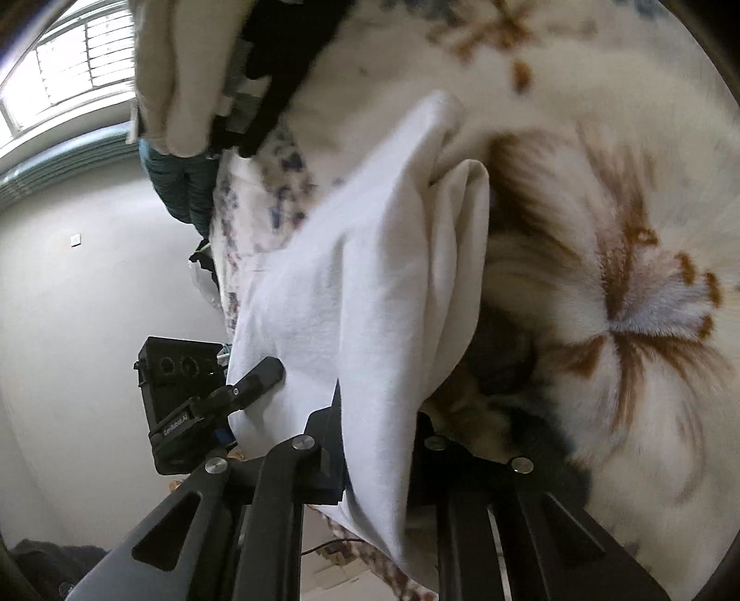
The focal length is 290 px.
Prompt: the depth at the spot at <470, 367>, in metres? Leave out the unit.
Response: 0.127

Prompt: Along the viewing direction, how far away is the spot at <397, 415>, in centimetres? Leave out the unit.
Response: 7.5

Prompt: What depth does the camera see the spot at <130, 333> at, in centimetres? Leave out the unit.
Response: 141.1

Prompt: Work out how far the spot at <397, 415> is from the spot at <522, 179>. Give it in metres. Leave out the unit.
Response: 0.094

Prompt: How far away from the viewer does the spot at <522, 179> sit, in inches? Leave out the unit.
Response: 3.4

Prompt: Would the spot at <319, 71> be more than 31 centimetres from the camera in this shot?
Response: no

